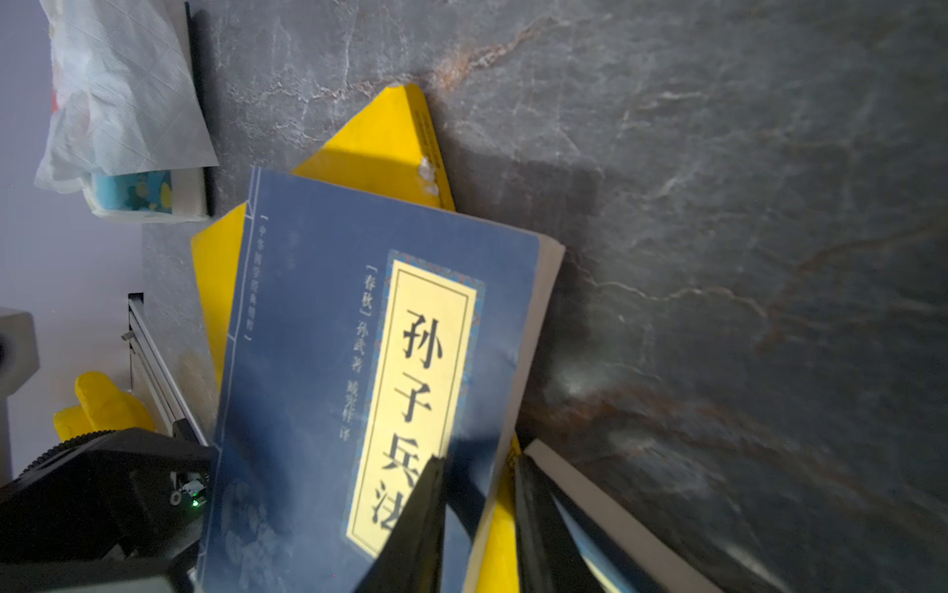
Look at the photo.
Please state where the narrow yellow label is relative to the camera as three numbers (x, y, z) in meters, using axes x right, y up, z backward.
(-0.014, -0.006, -0.096)
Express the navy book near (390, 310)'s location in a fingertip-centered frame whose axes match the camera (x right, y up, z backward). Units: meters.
(-0.026, 0.043, -0.009)
